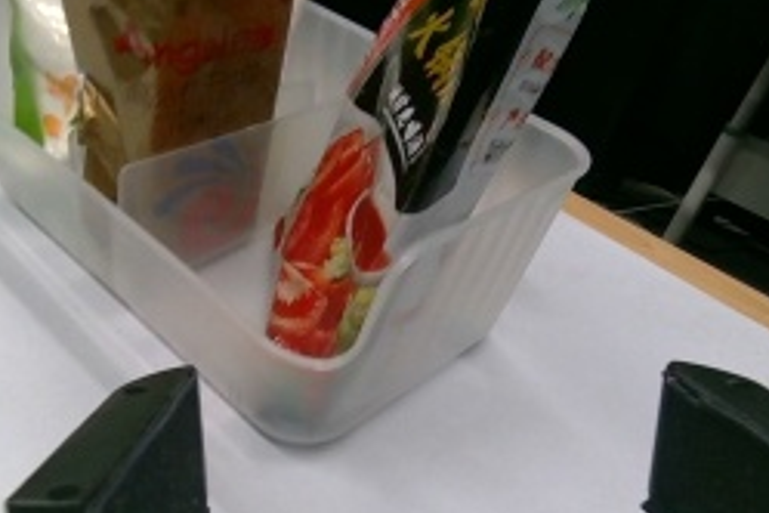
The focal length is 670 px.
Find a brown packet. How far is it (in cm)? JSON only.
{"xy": [180, 47], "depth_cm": 21.8}
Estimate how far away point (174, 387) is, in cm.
9.2
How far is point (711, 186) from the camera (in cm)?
152.7
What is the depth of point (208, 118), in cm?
24.7
